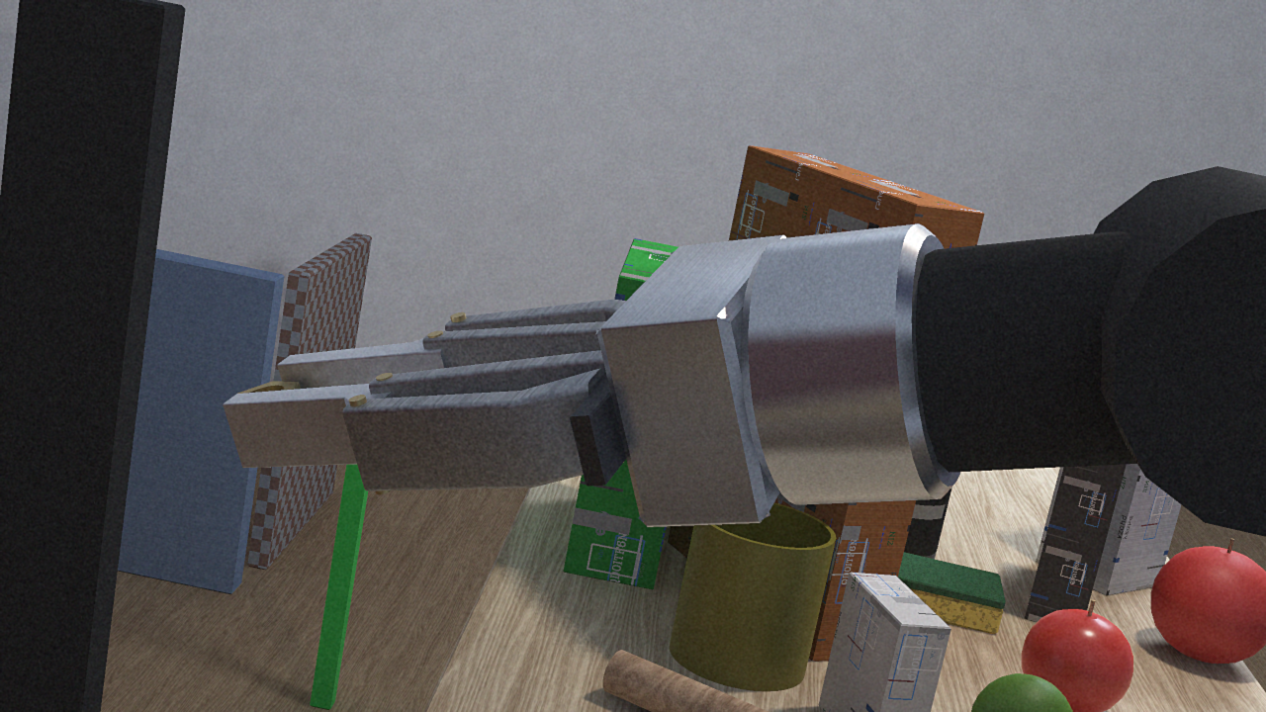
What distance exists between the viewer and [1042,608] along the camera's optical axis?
1136 mm

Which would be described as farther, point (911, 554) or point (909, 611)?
point (911, 554)

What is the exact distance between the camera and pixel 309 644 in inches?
119.18

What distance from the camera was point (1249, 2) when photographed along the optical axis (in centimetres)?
481.7

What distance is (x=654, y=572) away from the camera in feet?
3.478

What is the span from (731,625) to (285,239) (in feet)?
10.473

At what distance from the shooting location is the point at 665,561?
1.120 m

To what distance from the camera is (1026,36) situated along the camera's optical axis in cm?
456.8

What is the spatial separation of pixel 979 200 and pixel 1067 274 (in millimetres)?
4414

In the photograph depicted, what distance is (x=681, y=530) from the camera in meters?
1.141

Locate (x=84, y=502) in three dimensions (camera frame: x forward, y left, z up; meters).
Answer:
(2.147, 0.725, -0.194)

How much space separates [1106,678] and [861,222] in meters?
0.308

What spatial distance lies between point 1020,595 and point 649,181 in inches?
124.24

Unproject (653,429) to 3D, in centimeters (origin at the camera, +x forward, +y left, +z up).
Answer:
(39.6, -0.5, -1.8)

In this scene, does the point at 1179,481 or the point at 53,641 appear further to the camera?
the point at 53,641

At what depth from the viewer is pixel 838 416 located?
375mm

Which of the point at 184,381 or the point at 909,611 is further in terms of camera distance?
the point at 184,381

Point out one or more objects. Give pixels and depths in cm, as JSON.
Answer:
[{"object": "box", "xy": [883, 649], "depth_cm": 86.7}, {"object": "mug", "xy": [753, 599], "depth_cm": 92.6}]
